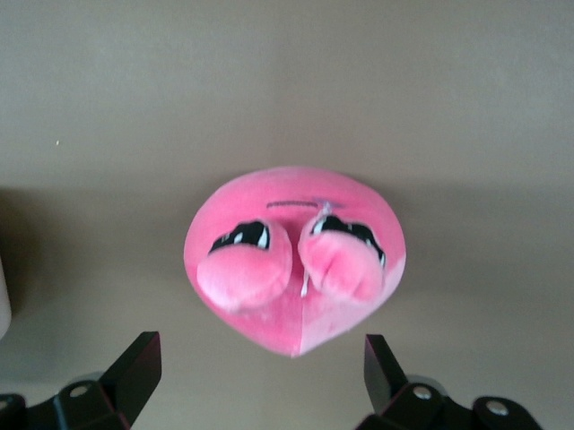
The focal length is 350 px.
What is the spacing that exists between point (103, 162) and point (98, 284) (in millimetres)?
140

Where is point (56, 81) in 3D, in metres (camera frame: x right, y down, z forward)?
(-0.225, -0.131, 0.333)

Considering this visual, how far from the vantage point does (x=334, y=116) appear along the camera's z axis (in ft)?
1.063

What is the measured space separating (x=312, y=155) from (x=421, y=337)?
9.12 inches

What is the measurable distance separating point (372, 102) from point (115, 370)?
28.9 cm

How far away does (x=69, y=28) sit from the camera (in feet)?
1.048

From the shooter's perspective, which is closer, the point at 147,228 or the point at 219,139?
the point at 219,139

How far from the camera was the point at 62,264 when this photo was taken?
0.387 metres

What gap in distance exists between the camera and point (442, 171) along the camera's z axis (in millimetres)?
330

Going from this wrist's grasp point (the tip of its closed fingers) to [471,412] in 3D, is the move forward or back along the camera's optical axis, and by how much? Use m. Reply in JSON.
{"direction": "back", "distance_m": 0.063}

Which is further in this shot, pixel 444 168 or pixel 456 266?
pixel 456 266

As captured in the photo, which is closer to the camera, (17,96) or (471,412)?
(471,412)

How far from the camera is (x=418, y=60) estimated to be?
30.6 cm

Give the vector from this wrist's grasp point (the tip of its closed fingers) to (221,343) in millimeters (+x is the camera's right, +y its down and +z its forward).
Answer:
(-67, 87, 235)

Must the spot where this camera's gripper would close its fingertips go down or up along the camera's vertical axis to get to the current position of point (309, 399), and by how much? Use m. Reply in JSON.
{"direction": "down", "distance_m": 0.159}

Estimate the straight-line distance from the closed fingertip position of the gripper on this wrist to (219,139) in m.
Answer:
0.227

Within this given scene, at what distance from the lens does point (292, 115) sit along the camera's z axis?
1.070 ft

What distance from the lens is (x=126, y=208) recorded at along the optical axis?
363mm

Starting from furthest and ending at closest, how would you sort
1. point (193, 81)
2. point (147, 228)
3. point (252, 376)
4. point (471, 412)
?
point (252, 376) > point (147, 228) > point (193, 81) > point (471, 412)

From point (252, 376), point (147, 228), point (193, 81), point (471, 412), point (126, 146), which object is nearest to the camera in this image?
point (471, 412)

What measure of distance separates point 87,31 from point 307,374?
421 millimetres

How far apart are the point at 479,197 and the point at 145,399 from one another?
32.6cm

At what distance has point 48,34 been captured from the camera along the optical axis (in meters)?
0.322

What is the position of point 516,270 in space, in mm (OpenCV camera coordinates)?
(232, 56, 351)

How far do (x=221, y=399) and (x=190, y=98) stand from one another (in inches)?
13.67

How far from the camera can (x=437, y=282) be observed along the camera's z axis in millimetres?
360

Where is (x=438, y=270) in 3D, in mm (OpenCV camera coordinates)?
(153, 55, 357)
